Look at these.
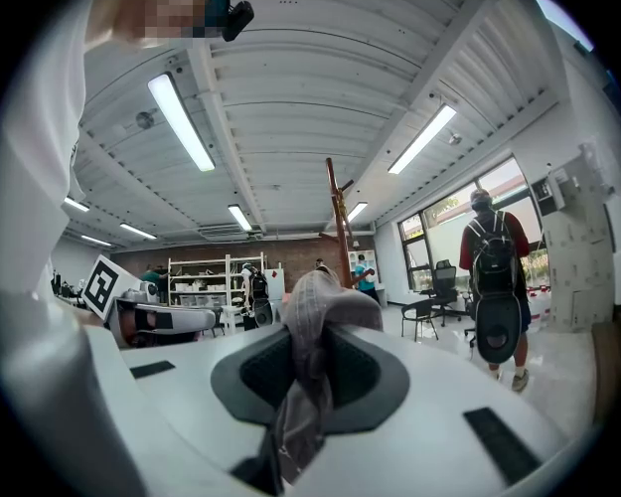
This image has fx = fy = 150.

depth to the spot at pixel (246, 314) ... 7 ft
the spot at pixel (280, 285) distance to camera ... 14 ft
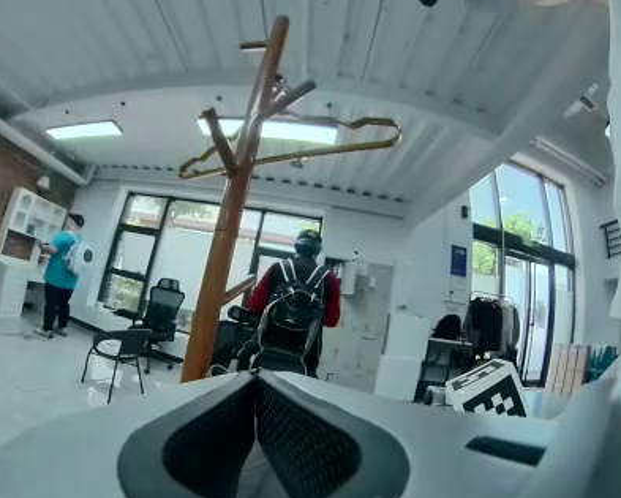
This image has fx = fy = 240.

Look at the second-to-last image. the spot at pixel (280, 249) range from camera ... 16 ft
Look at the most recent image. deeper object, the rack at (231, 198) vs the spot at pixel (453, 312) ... The spot at pixel (453, 312)
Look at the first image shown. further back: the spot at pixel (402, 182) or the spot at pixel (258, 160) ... The spot at pixel (402, 182)
